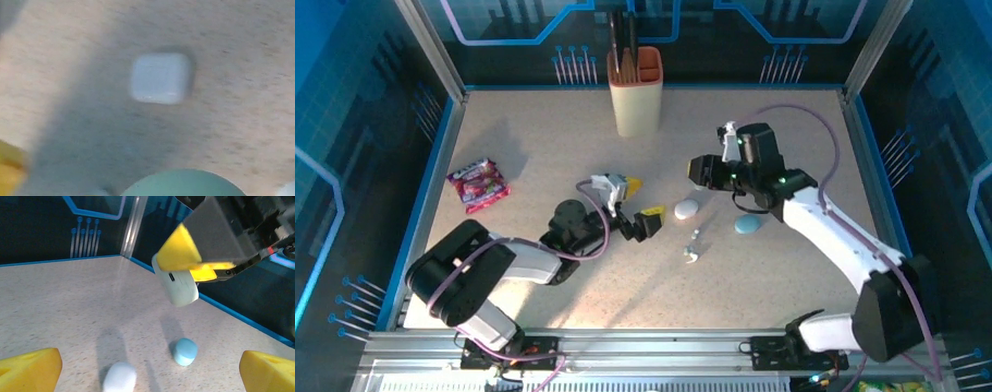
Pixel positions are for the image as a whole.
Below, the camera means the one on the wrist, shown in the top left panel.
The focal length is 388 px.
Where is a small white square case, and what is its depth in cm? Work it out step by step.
Pixel: (160, 78)
Endpoints: (161, 52), (161, 103)
Span in pixels = 103 - 52 = 51 px
Real span ≈ 4.4 cm
Depth = focal length · real span / span in pixels = 388 · 4.4 / 51 = 33.5 cm
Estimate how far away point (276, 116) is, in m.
0.282
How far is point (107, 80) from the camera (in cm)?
39.0
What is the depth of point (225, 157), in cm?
29.6
